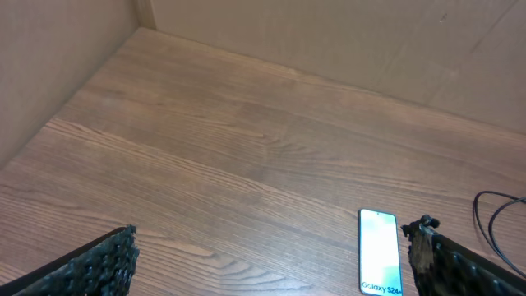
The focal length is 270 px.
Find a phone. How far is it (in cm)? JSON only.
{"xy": [380, 272], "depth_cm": 48.8}
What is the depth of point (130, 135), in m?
0.596
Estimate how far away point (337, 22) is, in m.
0.637
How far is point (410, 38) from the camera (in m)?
0.618
